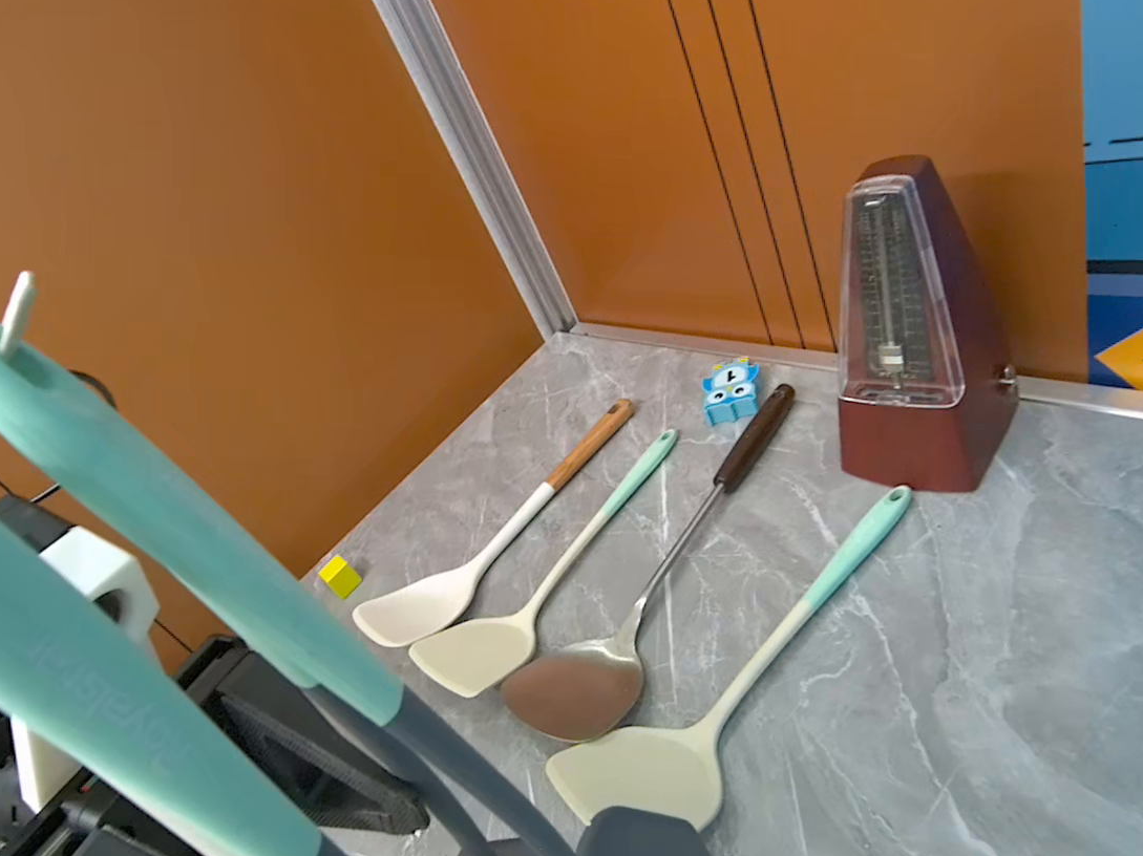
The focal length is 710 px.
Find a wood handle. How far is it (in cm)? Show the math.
Pixel: (626, 407)
Edges: (550, 484), (631, 401)
Size in pixels = √((631 - 550)² + (484 - 401)²) = 116 px
Physical size ≈ 12.1 cm
Distance from the camera = focal length · physical size / size in pixels = 710 · 12.1 / 116 = 74.1 cm
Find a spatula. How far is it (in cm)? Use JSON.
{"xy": [653, 770], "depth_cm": 43.4}
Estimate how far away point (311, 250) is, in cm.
79.6
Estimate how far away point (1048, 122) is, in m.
0.434
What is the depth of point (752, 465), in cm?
59.7
